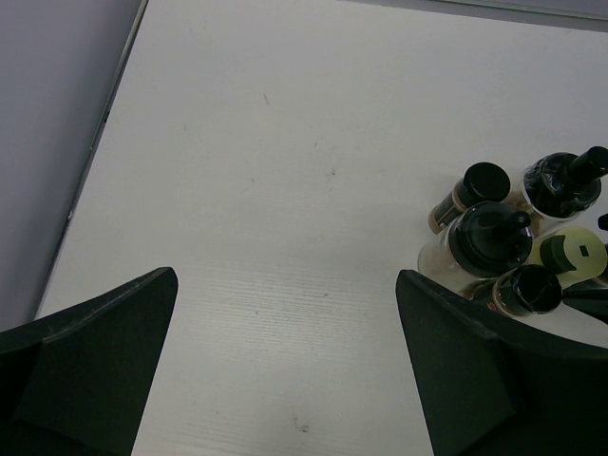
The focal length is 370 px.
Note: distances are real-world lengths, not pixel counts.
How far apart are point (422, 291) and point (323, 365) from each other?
0.275 m

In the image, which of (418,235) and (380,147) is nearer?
(418,235)

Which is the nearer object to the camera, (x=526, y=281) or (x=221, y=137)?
(x=526, y=281)

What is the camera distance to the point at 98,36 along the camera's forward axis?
0.490 metres

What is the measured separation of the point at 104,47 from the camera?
0.502 meters

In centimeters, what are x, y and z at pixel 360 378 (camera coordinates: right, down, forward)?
(6.0, 14.3, 36.8)

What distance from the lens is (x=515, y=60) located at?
0.505 meters

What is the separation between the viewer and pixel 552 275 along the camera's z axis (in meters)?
0.296

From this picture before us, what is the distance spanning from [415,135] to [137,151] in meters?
0.342

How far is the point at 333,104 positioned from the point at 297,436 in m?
0.382

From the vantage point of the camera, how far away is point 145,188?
43.0cm

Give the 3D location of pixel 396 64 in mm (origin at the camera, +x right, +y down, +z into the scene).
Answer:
(131, -230, 498)

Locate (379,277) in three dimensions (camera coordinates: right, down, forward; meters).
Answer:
(0.086, 0.047, 0.402)

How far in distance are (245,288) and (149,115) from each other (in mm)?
254

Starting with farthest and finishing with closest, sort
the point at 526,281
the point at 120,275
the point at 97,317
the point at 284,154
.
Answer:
the point at 284,154, the point at 120,275, the point at 526,281, the point at 97,317

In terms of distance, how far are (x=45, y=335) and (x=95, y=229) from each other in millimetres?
378

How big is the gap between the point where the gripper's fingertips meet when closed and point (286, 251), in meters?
0.260

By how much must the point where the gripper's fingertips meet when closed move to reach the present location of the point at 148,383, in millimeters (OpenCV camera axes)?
(-45, 33, -26)

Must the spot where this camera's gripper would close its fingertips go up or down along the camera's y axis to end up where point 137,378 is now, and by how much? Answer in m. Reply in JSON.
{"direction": "down", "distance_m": 0.028}

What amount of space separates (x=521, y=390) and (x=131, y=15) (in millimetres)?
667

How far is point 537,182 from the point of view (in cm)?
33.0

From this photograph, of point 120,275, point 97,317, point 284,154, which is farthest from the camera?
point 284,154

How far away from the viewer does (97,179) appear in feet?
1.420

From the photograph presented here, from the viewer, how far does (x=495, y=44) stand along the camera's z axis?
51.4 cm

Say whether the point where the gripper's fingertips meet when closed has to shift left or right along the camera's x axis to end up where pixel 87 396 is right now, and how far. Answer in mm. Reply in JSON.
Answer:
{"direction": "left", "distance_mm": 46}

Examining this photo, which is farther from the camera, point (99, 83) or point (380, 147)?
point (99, 83)

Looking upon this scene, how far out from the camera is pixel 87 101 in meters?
0.480
